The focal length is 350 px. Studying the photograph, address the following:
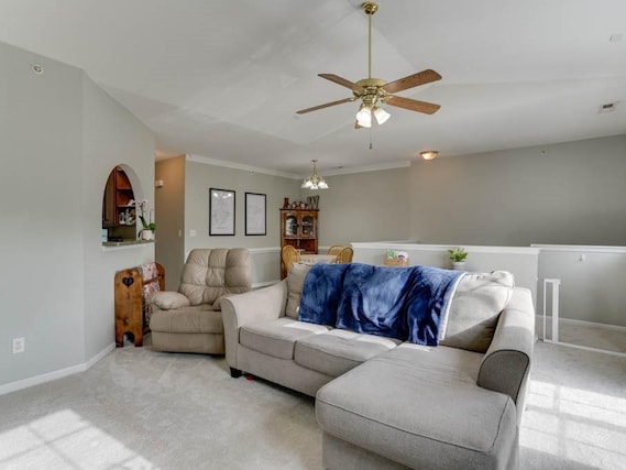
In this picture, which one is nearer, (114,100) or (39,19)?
(39,19)

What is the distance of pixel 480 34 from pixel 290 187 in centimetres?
569

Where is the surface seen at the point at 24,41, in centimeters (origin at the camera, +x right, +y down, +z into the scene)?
(-216, -145, 260)

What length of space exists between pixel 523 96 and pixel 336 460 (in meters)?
3.86

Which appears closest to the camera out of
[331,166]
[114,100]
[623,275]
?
[114,100]

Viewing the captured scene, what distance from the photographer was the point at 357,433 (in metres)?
1.54

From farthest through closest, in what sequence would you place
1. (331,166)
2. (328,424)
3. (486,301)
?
(331,166)
(486,301)
(328,424)

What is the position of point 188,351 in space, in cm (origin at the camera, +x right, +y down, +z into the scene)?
(-118, 110, 330)

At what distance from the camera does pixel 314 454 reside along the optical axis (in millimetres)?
1909

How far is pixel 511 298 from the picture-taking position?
2438mm

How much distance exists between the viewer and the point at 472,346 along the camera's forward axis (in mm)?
2268

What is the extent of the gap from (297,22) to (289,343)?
2.40m

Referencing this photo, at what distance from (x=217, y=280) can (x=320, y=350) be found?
6.02 ft

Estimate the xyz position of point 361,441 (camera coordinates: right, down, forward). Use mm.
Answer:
(212, 908, 1539)

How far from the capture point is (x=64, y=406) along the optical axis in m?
2.40

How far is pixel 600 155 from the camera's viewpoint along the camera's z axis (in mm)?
4984

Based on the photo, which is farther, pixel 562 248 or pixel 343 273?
pixel 562 248

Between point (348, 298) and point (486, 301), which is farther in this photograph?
point (348, 298)

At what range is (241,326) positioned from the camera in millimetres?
2822

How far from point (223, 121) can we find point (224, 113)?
19 cm

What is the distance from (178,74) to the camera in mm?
3205

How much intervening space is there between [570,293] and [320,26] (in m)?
4.55

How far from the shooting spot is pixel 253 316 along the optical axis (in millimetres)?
2926
